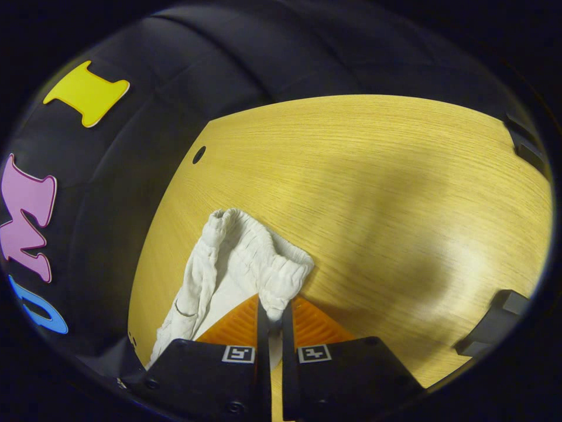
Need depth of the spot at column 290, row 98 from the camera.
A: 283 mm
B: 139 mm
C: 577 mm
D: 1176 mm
C
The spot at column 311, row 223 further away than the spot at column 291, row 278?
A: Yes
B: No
A
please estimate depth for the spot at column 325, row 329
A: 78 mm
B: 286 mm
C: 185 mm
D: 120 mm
A
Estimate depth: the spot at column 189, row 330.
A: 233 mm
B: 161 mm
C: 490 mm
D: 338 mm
B
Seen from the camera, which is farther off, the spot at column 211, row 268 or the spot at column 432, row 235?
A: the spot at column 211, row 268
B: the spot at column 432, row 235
A
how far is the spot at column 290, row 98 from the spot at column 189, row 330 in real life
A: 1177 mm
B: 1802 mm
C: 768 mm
C
